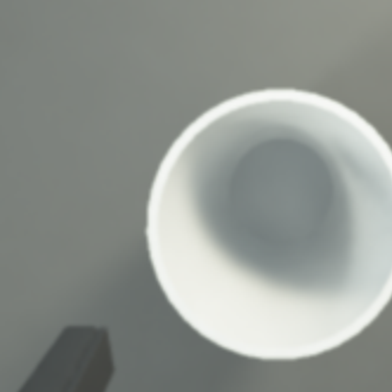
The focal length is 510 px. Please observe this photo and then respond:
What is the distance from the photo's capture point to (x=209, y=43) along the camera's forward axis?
280mm

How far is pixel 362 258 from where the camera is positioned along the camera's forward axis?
20.0 centimetres

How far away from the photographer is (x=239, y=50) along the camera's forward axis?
278 mm

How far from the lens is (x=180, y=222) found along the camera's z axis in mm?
204

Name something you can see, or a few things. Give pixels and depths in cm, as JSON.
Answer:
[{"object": "cup", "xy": [279, 225], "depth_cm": 28.1}]
